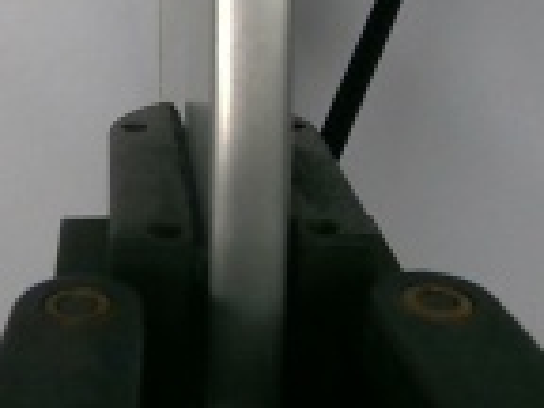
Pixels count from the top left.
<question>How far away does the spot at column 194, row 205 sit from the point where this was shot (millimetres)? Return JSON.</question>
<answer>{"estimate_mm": 85}</answer>
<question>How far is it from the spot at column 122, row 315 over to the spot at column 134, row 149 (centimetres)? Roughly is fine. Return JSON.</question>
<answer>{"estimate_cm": 3}</answer>
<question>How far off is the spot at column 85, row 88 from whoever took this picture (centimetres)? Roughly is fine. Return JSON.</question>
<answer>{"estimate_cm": 24}</answer>
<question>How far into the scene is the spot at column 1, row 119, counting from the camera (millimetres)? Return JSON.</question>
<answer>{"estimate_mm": 246}</answer>
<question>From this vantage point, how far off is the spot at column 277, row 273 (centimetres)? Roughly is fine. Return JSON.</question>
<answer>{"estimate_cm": 8}</answer>
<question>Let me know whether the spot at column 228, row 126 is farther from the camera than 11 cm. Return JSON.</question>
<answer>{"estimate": false}</answer>
